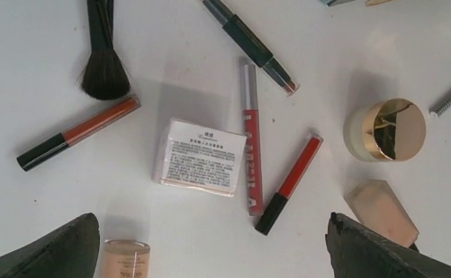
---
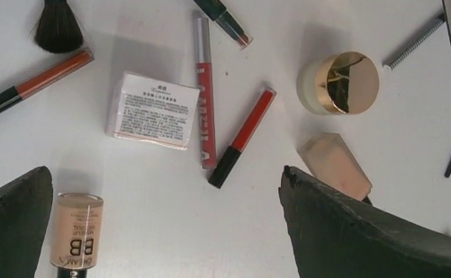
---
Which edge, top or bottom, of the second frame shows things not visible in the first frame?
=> bottom
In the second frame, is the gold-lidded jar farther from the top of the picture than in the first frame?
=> no
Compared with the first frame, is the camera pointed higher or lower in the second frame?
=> lower
